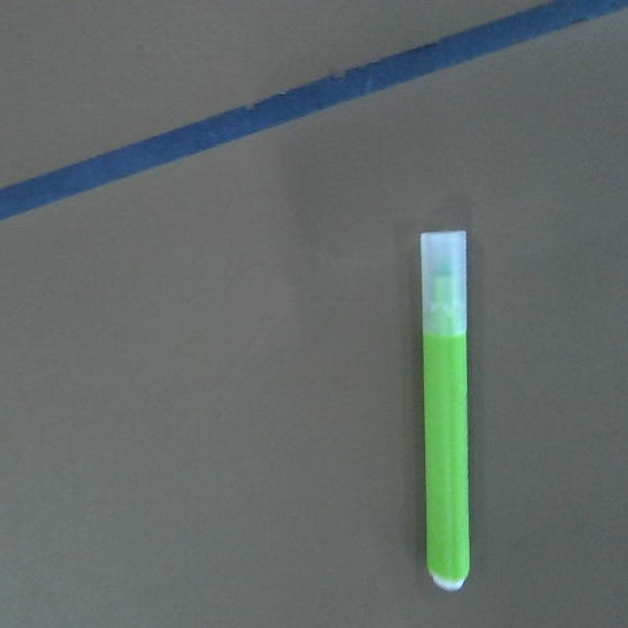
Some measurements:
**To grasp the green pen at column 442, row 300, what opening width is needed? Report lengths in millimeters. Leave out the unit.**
15

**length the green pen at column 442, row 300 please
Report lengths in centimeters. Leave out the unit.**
13.8

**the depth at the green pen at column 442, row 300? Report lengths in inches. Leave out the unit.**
8.7

